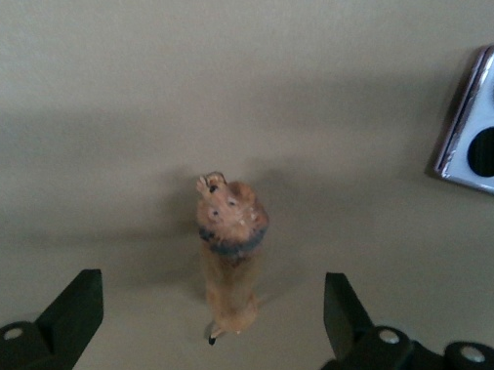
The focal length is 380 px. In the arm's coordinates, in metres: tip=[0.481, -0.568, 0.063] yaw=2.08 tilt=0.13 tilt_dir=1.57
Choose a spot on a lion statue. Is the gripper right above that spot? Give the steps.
Lion statue: at (230, 250)
Spot straight below the gripper: (212, 273)
Error right in the picture ≈ 0.008 m
Error up in the picture ≈ 0.018 m
Picture right, in the arm's axes = (cos(yaw), sin(yaw)) = (cos(2.08), sin(2.08)) = (-0.487, 0.873)
Picture up, in the arm's axes = (-sin(yaw), cos(yaw)) = (-0.873, -0.487)
Move = error right × picture right + error up × picture up = 0.008 × (-0.487, 0.873) + 0.018 × (-0.873, -0.487) = (-0.020, -0.002) m
Target = tip + move = (0.481, -0.568) + (-0.020, -0.002) = (0.461, -0.570) m
Length of the move = √((-0.020)² + (-0.002)²) = 0.02010 m
Lined up (within 0.02 m)? 0.02010 ≥ 0.02, so no
